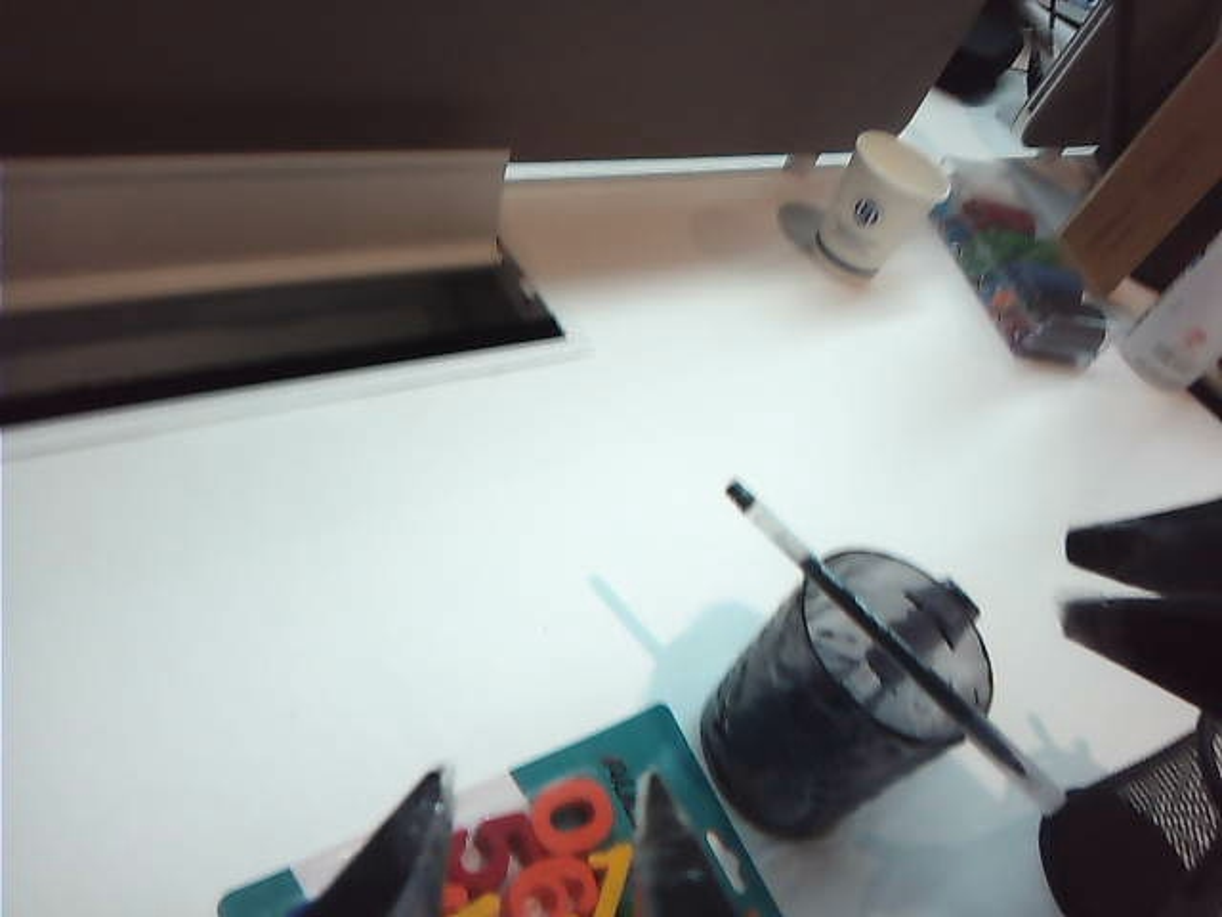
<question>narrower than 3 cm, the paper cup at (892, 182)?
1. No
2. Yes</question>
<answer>1</answer>
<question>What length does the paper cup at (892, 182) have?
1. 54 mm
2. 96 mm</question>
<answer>2</answer>
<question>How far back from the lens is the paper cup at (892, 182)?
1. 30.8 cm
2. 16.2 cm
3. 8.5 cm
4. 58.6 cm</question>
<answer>4</answer>
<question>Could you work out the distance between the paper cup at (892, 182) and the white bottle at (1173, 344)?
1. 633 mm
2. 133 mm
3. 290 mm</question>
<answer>3</answer>
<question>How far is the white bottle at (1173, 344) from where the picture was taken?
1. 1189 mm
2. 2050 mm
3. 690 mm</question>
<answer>3</answer>
